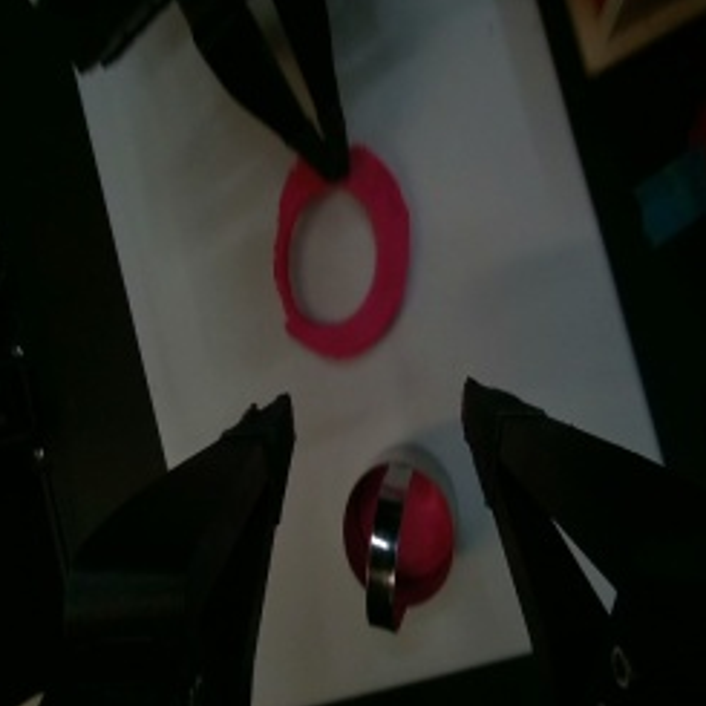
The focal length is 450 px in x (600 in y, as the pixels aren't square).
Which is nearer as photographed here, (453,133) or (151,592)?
(151,592)

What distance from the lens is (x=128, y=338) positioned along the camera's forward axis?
12.22 inches

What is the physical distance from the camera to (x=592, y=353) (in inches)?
8.80

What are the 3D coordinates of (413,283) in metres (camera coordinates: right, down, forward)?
(0.033, -0.028, 0.246)

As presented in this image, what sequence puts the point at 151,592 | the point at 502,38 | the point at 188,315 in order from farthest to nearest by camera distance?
the point at 188,315 → the point at 502,38 → the point at 151,592

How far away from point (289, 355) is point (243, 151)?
9.8 centimetres

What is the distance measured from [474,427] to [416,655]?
16.0 centimetres

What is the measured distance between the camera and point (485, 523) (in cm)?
23.8

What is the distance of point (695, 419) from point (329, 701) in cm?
23.2

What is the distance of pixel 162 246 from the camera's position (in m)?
0.296

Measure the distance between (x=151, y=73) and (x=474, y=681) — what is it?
0.342 metres

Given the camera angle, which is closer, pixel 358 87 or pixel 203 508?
pixel 203 508

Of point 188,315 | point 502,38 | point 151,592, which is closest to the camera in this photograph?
point 151,592

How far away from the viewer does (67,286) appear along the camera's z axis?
0.324 metres

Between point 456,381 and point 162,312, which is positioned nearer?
point 456,381

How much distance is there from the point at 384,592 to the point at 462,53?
0.204m

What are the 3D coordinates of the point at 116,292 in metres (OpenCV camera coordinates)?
(-0.164, -0.032, 0.312)

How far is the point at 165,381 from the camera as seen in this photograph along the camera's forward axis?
0.980 feet

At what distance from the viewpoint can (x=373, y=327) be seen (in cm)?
25.0

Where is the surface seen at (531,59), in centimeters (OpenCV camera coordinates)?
(9.1, -11.2, 22.8)

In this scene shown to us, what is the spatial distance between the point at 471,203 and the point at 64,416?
304 millimetres

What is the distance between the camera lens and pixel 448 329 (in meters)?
0.242

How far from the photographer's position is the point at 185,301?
11.48 inches
